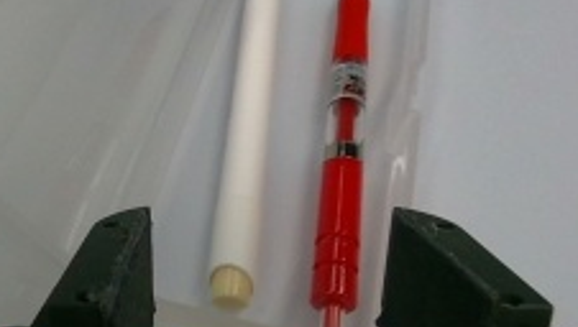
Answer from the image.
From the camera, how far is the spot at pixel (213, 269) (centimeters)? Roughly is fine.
approx. 14 centimeters
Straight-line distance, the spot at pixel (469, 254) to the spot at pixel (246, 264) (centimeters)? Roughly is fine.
approx. 7 centimeters
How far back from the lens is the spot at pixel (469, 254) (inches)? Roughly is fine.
approx. 3 inches
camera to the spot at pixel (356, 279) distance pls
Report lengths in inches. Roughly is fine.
approx. 6 inches
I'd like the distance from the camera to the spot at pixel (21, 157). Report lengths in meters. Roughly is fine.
approx. 0.17 meters
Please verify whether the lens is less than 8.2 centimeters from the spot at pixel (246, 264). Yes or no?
no
